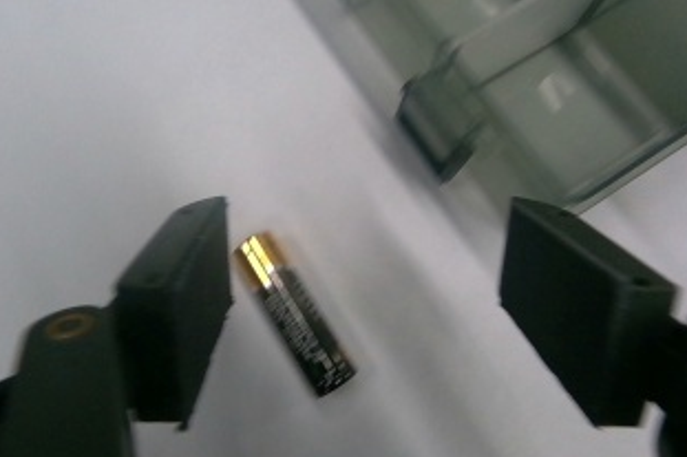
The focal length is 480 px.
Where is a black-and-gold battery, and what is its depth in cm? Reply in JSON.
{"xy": [272, 279], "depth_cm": 14.9}
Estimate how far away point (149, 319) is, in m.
0.067
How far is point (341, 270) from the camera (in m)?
0.150
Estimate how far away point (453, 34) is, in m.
0.167
